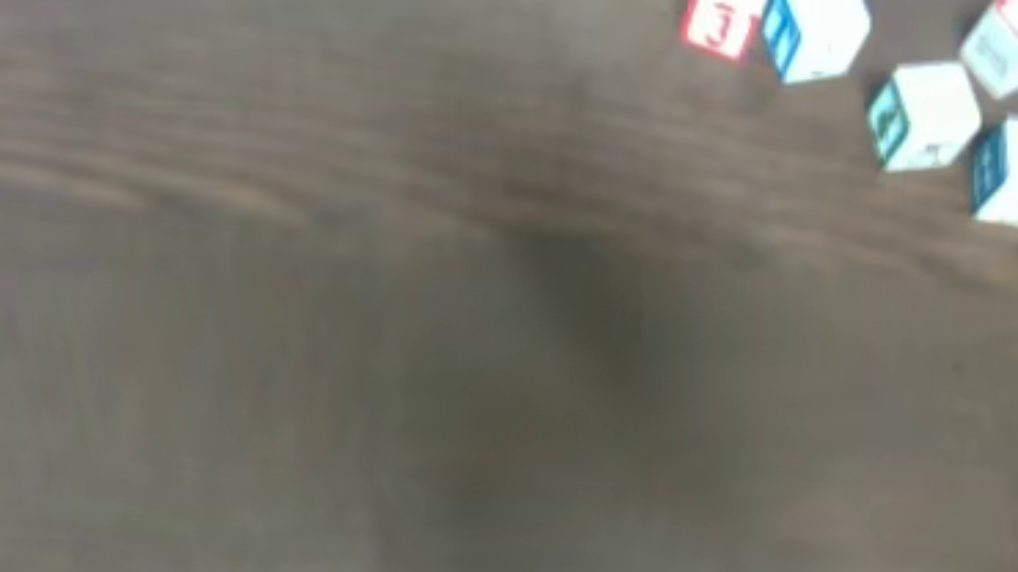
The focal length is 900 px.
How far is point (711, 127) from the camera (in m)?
0.366
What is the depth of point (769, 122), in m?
0.371
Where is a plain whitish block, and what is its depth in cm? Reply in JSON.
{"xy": [925, 105], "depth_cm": 34.6}
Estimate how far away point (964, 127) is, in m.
0.346
